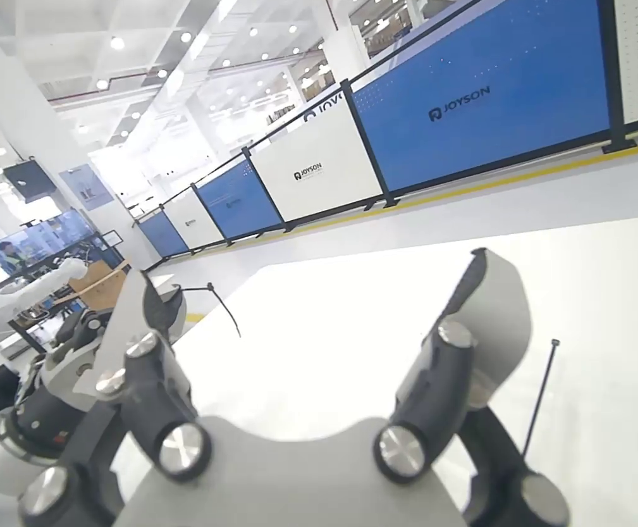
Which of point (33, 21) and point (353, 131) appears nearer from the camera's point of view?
point (353, 131)

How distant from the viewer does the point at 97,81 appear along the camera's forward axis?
14.713ft

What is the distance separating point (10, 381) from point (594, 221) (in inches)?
149.87

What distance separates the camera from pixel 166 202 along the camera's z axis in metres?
4.312

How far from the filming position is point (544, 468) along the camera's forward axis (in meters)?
0.215

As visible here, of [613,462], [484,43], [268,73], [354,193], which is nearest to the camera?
[613,462]

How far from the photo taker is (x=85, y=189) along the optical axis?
14.194ft

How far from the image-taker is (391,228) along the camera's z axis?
7.238ft

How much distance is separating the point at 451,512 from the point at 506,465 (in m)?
0.035

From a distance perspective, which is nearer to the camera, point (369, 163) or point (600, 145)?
point (600, 145)

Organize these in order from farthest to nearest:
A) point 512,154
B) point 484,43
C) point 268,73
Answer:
point 268,73, point 512,154, point 484,43

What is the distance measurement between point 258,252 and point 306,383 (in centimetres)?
289.2

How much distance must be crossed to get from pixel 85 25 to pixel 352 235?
191.78 inches

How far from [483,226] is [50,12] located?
18.857 feet

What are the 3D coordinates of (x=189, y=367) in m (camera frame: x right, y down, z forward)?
(-0.253, 0.206, 0.552)

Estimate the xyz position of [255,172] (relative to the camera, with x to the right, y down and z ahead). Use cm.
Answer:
(-69.8, -103.6, 318.5)

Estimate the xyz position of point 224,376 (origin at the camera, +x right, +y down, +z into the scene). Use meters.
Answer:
(-0.158, 0.190, 0.476)

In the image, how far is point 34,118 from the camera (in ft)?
12.468

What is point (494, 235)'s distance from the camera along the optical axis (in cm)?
160.0

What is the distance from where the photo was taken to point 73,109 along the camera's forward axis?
4.473m

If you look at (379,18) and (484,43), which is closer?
(484,43)

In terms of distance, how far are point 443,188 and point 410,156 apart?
378 mm

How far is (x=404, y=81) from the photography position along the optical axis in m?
2.039
